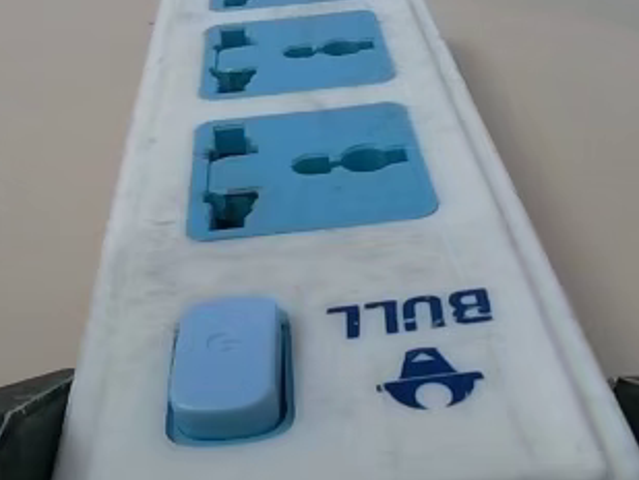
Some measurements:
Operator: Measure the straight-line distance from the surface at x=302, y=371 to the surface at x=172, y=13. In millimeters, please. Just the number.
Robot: 110
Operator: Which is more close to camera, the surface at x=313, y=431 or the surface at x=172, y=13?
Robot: surface at x=313, y=431
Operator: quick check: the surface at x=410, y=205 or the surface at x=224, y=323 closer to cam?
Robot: surface at x=224, y=323
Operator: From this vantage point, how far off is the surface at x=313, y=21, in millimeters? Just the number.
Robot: 158
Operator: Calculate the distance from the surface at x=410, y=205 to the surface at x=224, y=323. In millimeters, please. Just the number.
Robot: 34
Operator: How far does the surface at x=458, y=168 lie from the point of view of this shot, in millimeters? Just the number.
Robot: 115
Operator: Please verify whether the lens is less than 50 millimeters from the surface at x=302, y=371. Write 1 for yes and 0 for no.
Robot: 0
